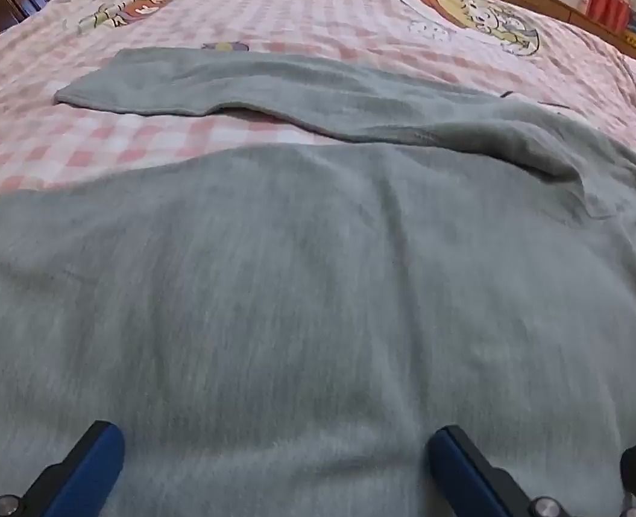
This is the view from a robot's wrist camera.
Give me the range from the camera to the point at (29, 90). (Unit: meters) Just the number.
0.270
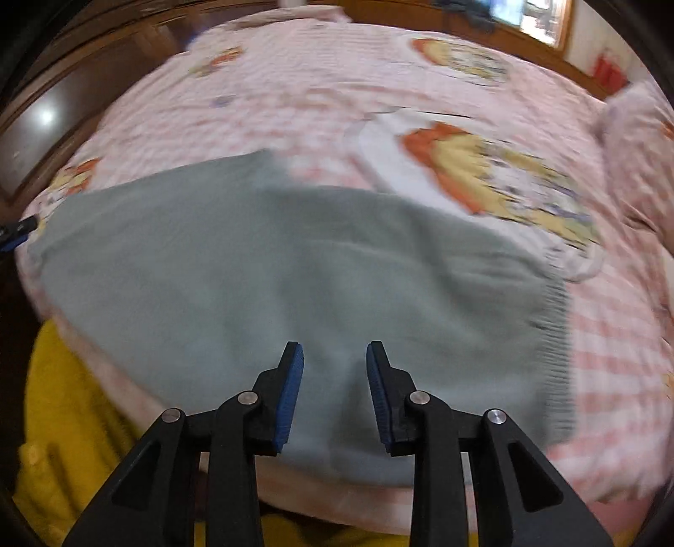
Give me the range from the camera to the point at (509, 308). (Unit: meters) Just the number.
0.135
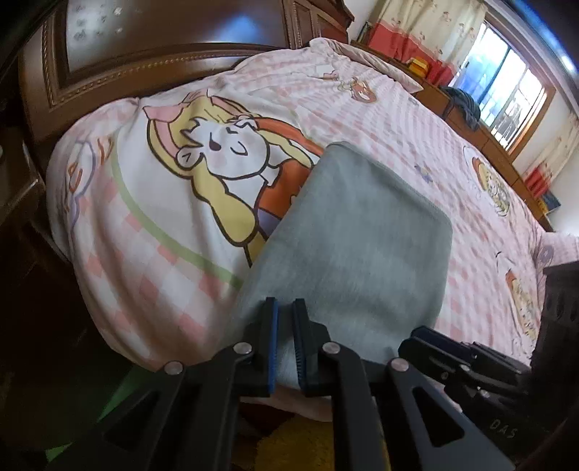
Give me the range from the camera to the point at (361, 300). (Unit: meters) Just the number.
0.130
